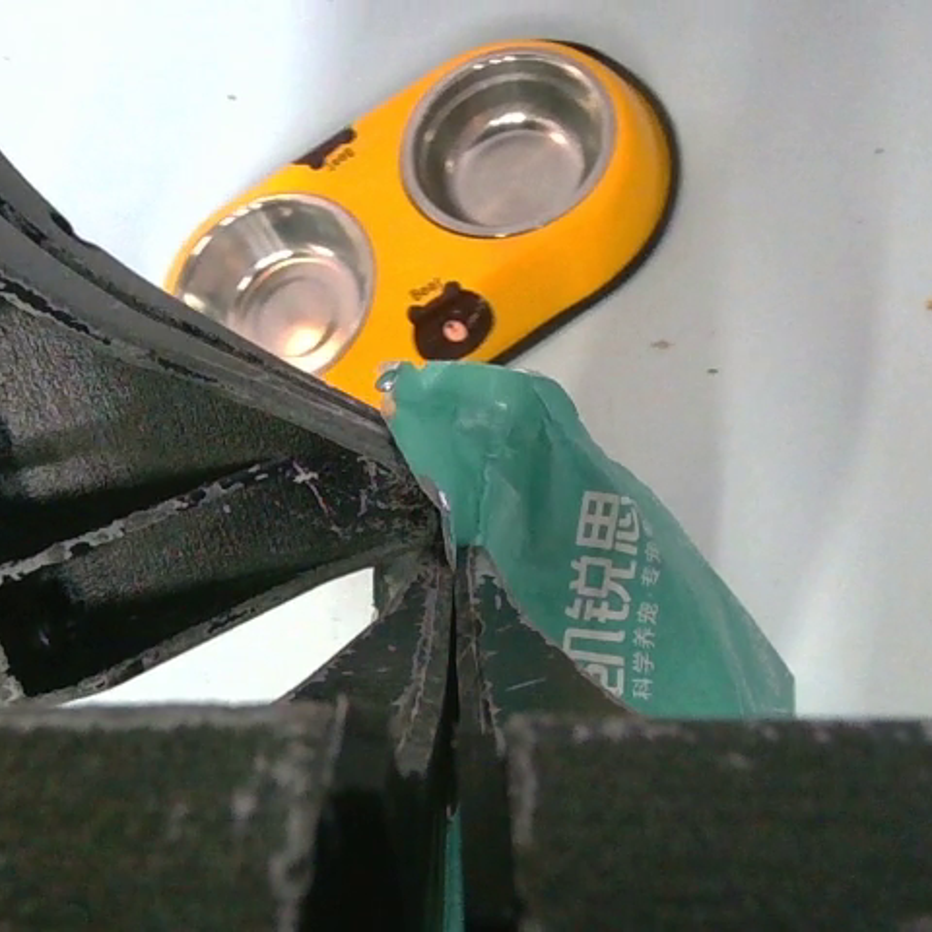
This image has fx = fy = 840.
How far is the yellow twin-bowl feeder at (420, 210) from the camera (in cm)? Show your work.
True size ≈ 18.5 cm
Opposite edges: (361, 119), (514, 353)
Apparent size = √((514 - 361)² + (353 - 119)²) = 280 px
Depth = focal length × true size / apparent size = 840 × 18.5 / 280 = 55.5 cm
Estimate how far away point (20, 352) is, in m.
0.116
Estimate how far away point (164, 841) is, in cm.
3.2
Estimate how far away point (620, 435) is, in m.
0.494
